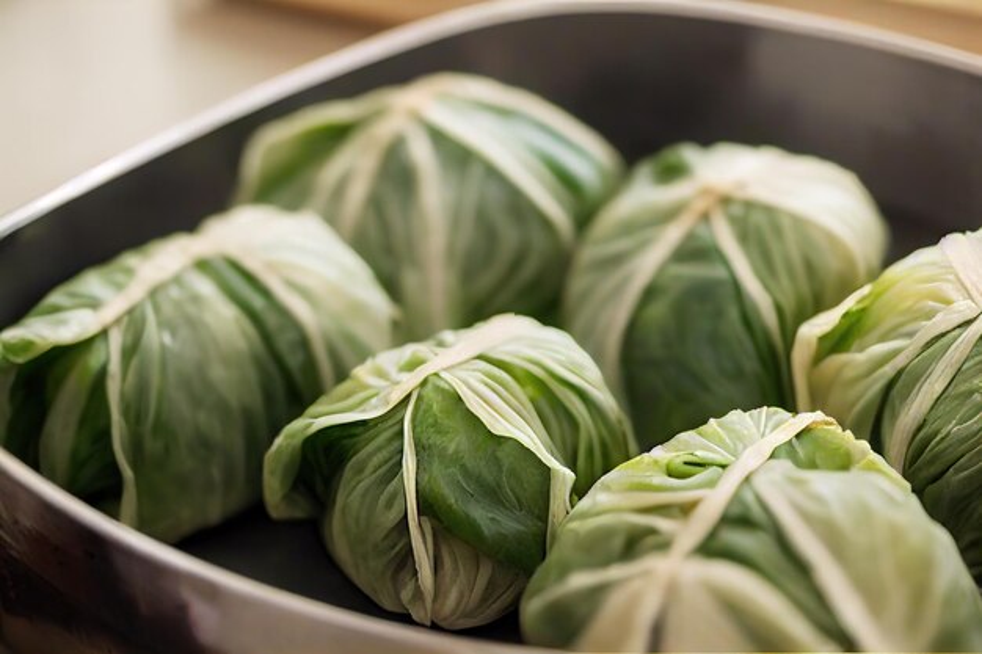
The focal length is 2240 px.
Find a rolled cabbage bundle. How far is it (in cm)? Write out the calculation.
Pixel: (443, 190)
Edge pixels: (245, 152), (587, 218)
Size in pixels = √((587 − 245)² + (218 − 152)²) = 348 px
Actual size ≈ 8.5 cm
Depth = focal length × actual size ÷ size in pixels = 2240 × 8.5 ÷ 348 = 54.7 cm
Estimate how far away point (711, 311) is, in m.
0.502
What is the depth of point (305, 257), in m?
0.515
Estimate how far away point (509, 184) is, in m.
0.544
